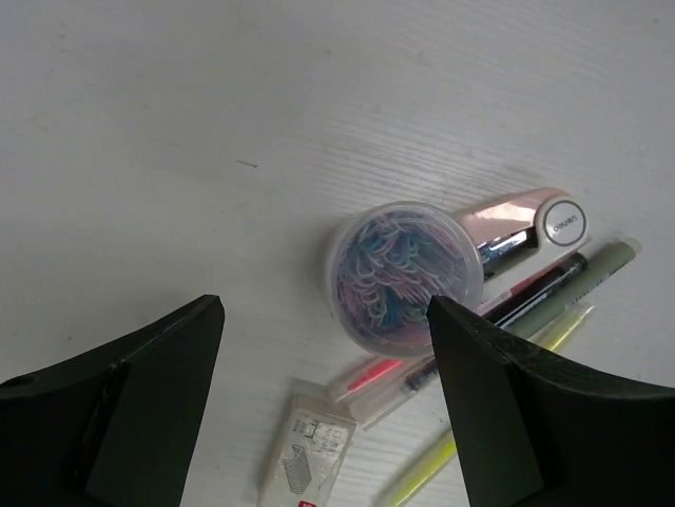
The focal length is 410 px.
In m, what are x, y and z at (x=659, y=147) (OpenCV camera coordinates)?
(0.170, -0.060, 0.218)

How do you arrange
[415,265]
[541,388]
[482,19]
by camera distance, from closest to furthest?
[541,388], [415,265], [482,19]

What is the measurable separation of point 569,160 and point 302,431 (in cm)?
18.9

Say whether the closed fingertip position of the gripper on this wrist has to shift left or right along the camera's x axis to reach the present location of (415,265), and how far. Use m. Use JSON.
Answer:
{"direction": "right", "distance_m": 0.034}

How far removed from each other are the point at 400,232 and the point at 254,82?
0.333 feet

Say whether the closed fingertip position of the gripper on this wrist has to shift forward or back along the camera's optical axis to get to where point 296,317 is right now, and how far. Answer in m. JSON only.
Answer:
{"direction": "forward", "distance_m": 0.050}

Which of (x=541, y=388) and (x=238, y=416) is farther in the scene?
(x=238, y=416)

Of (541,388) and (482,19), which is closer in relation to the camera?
(541,388)

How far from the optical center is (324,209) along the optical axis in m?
0.198

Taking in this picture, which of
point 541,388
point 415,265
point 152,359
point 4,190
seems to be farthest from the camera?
point 4,190

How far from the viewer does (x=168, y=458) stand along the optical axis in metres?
0.104

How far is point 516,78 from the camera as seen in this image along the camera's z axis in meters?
0.206

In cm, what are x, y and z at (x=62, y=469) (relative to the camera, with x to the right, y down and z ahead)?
(-4.5, 3.4, 6.6)

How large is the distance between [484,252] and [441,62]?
0.096 meters

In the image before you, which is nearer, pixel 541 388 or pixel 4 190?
pixel 541 388

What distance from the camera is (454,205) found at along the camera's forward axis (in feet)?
0.674

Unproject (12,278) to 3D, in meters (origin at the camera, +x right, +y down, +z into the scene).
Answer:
(-0.147, 0.008, 0.183)

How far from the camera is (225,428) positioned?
0.649 feet

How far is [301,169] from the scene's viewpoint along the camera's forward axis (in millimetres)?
196

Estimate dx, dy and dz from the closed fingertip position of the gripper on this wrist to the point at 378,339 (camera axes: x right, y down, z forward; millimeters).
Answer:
(20, 14, 9)

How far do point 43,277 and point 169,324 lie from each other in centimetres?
11.4

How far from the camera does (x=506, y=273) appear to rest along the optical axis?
184 millimetres

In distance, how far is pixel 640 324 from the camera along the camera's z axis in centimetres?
22.2

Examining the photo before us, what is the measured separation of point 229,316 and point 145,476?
106 millimetres

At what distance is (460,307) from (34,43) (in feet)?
0.687

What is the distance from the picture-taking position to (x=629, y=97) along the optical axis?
0.214 m

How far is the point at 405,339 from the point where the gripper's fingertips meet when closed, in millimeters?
36
